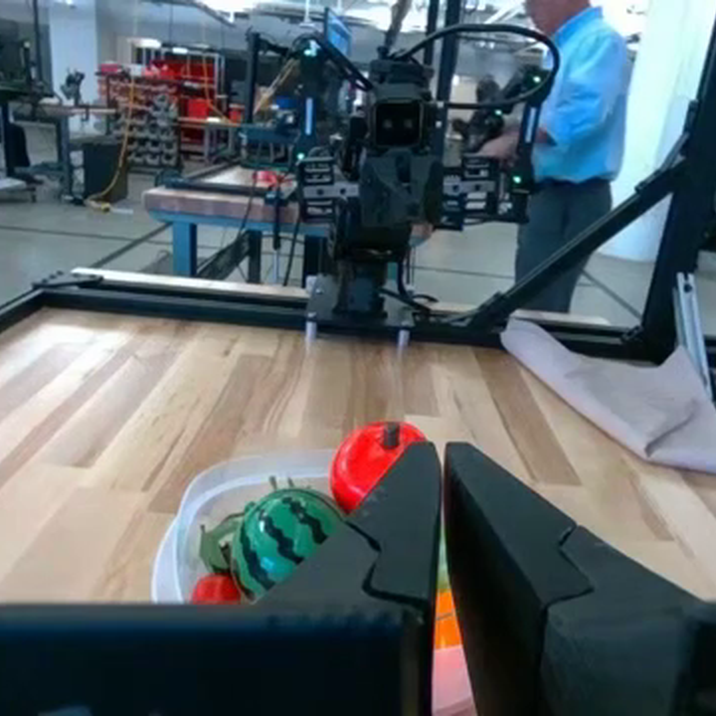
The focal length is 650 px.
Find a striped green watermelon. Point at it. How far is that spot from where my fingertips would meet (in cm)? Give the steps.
Where the fingertips would meet: pixel (452, 477), depth ≈ 11.0 cm
Striped green watermelon: pixel (293, 518), depth ≈ 31.4 cm
Ahead = object depth − fingertip depth = 31.4 − 11.0 = 20.4 cm
Right of the fingertips ≈ -5.9 cm
Down from the fingertips ≈ 5.6 cm
Straight-line distance = √(ahead² + right² + down²) = √(20.4² + (-5.9)² + 5.6²) = 22.0 cm
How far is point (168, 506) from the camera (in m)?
0.41
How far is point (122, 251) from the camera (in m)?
4.05
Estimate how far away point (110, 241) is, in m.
4.32
